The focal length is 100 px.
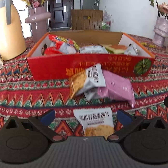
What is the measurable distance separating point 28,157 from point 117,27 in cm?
192.9

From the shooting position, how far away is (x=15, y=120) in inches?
2.77

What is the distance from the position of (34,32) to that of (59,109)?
1.524 feet

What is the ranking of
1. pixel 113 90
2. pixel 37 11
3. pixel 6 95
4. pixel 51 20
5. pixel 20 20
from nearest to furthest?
pixel 113 90, pixel 6 95, pixel 20 20, pixel 37 11, pixel 51 20

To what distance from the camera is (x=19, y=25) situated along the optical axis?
0.29m

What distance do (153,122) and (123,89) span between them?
4.36 inches

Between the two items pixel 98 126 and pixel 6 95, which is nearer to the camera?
pixel 98 126

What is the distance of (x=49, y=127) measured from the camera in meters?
0.15

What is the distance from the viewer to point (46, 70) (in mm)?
206

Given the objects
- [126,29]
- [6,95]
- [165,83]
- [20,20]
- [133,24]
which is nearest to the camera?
[6,95]

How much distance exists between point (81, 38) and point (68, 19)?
175.93 inches

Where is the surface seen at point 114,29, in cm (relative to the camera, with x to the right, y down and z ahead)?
(58.4, -108.1, 161.2)

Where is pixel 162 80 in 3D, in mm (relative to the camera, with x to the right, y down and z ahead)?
(256, -13, 242)

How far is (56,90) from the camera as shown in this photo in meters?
0.21

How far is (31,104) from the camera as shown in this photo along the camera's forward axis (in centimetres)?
17.7

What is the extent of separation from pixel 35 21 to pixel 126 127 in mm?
542

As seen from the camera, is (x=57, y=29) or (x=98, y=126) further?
(x=57, y=29)

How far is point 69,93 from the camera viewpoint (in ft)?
0.66

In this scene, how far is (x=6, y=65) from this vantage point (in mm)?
297

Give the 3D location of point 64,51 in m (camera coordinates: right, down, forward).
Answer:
(-0.044, -0.072, 0.204)

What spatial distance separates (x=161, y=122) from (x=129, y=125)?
3.5 cm

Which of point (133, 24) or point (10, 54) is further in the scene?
point (133, 24)

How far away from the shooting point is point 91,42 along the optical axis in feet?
1.28
